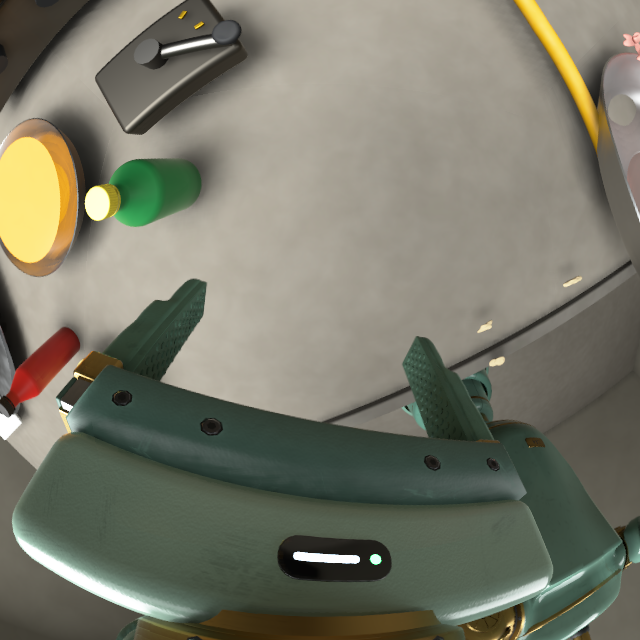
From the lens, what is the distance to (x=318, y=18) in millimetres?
219

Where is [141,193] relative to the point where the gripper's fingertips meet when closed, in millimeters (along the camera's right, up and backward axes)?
(-147, 110, -56)

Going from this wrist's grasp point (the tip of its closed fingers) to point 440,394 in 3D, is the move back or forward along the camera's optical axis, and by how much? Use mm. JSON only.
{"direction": "back", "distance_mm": 35}

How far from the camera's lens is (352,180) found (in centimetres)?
32.0

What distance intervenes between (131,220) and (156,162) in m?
0.059

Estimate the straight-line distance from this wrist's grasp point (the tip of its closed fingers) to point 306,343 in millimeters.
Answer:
274

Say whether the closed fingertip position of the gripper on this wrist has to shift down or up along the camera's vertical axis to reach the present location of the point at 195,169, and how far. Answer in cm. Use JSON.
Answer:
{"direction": "up", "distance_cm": 17.6}

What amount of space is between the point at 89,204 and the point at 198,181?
151mm

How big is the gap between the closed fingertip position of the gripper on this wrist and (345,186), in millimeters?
234

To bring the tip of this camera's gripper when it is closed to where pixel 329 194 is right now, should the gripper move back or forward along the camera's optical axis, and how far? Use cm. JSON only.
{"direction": "forward", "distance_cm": 17.5}

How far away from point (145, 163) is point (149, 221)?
5.5 cm

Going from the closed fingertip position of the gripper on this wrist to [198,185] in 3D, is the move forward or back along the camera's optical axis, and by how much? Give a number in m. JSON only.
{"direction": "forward", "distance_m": 0.151}

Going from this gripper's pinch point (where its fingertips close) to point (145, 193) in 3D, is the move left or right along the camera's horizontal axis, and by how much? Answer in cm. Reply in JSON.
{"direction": "left", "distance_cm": 14.5}

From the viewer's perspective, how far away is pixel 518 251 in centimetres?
35.7

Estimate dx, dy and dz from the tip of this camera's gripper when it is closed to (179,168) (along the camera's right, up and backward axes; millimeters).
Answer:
(-140, 159, -106)

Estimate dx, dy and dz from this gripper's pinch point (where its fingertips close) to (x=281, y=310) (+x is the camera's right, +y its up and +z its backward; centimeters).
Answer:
(-4.7, 1.6, -24.7)

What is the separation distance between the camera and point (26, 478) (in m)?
1.142

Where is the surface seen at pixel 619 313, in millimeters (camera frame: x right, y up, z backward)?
(2076, 45, -1345)

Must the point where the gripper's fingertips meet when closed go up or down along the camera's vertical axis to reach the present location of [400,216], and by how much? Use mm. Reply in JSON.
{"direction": "up", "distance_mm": 128}

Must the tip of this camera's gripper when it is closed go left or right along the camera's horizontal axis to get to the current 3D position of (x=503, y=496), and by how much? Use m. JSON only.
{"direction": "right", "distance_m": 0.050}
